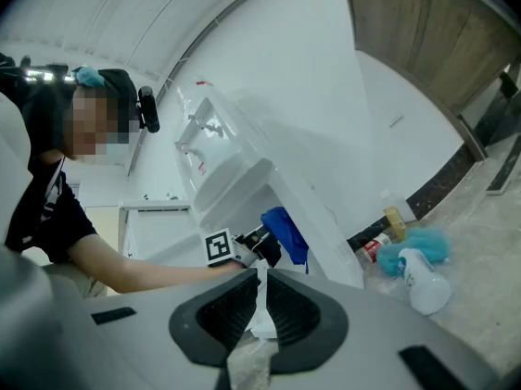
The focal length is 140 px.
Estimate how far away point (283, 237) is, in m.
0.292
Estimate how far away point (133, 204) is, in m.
0.641
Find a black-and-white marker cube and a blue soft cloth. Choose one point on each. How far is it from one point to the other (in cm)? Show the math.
Black-and-white marker cube: pixel (218, 245), depth ≈ 27.5 cm
Blue soft cloth: pixel (285, 232), depth ≈ 29.4 cm
Gap in the image plane ≈ 14.4 cm
Depth gap = 29.4 - 27.5 = 1.9 cm
Total distance = √(gap in the image plane² + depth gap²) = √(14.4² + 1.9²) = 14.5 cm
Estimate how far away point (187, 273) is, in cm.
25.3
